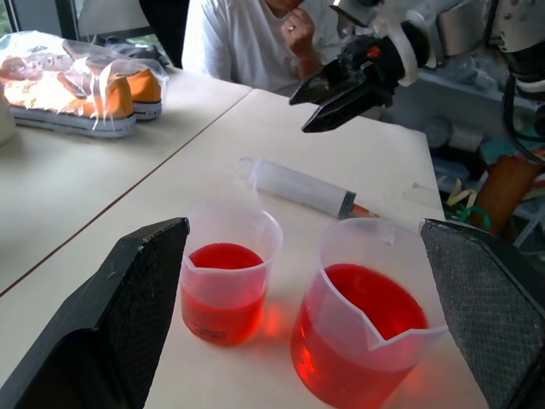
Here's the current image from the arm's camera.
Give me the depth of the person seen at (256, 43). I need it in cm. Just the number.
91.9
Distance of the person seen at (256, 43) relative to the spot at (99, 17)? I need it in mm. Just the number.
518
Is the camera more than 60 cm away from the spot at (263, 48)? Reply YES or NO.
YES
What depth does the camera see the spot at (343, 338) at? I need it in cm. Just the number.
19.5
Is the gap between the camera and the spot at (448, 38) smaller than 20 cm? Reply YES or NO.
NO
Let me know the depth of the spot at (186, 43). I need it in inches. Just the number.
36.6
